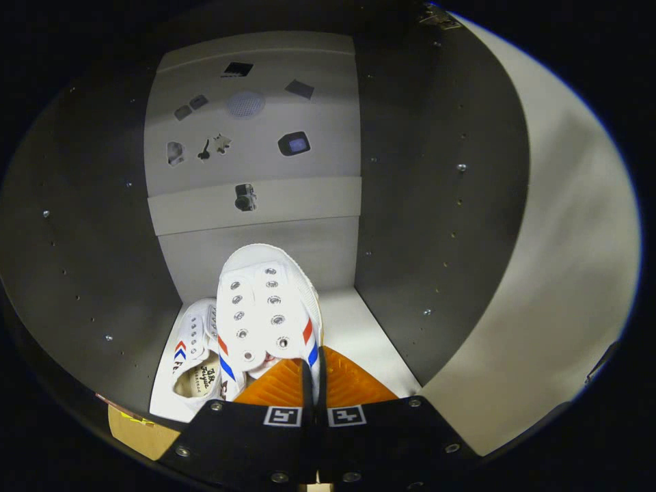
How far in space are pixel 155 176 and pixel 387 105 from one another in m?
0.34

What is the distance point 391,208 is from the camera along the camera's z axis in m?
0.26

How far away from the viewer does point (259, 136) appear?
0.27 meters

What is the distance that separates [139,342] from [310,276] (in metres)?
0.30

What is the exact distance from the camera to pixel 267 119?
26.2 cm

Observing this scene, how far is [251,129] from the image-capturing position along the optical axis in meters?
0.26

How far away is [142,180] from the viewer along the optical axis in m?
0.23

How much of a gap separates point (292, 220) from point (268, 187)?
2.60 inches

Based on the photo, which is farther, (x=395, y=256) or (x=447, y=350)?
(x=395, y=256)

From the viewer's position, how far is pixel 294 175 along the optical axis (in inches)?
11.96

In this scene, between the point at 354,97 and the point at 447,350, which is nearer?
the point at 447,350

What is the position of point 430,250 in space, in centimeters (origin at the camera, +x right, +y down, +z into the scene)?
(9.7, 0.4, 19.6)

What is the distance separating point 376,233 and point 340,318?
15.5 centimetres

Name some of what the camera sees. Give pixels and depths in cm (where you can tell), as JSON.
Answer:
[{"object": "cabinet floor", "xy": [365, 329], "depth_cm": 29.9}, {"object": "open shoe cabinet", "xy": [78, 260]}, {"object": "white shoe", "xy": [266, 311]}]

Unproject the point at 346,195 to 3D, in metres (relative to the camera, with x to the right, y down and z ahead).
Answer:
(0.028, -0.087, 0.331)

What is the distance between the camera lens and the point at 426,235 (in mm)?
200

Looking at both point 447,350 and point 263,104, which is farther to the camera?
point 263,104

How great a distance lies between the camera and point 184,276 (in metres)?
0.32
